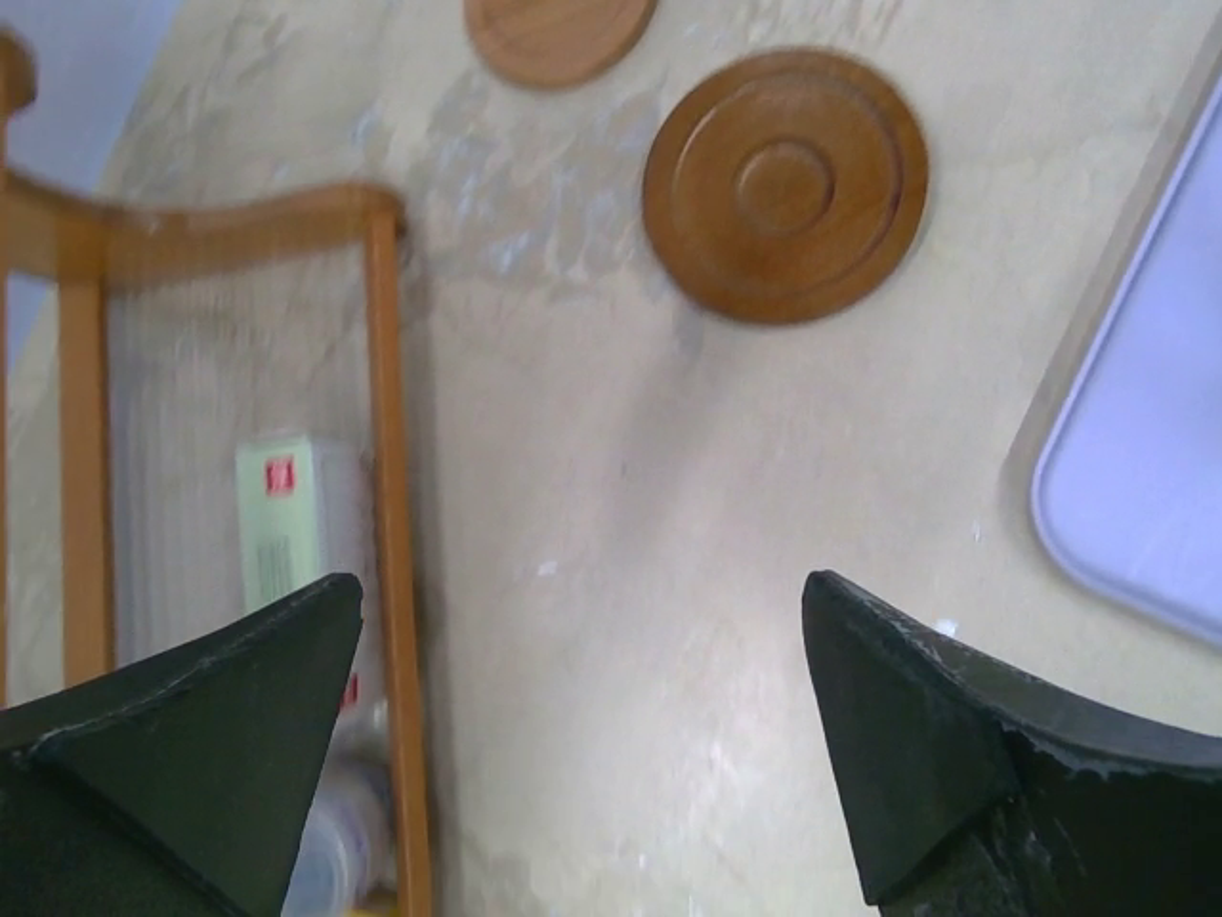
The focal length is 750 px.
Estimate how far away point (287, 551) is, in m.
0.278
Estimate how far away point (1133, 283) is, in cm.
26.0
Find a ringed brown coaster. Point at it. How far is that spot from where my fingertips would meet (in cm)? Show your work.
Where the fingertips would meet: pixel (579, 590), depth: about 14.8 cm
Ringed brown coaster: pixel (787, 172), depth: about 29.0 cm
Forward = object depth - fingertip depth = 29.0 - 14.8 = 14.2 cm
Right of the fingertips: about 7.4 cm
Down from the fingertips: about -13.9 cm
Total distance = sqrt(forward^2 + right^2 + down^2) = sqrt(14.2^2 + 7.4^2 + (-13.9)^2) = 21.2 cm
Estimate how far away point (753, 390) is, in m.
0.295
